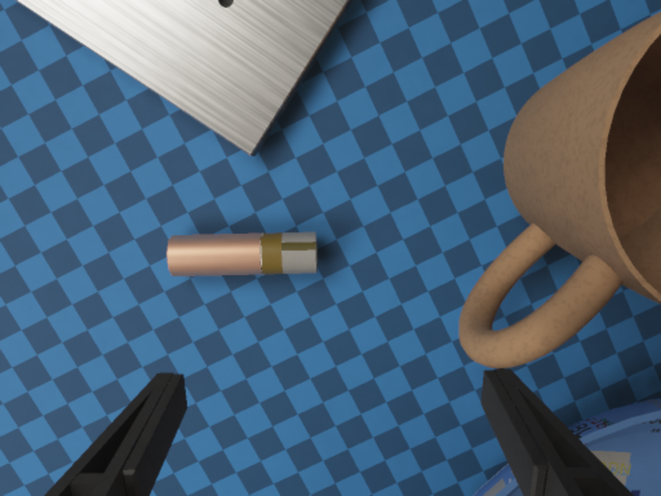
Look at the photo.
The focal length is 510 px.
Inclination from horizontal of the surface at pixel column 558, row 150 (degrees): 86 deg
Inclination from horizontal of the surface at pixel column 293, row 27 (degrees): 0 deg
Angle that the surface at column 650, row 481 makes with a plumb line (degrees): 90 deg
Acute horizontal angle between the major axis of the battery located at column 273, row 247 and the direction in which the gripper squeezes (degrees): 0 deg
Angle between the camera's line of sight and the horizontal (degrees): 81 deg
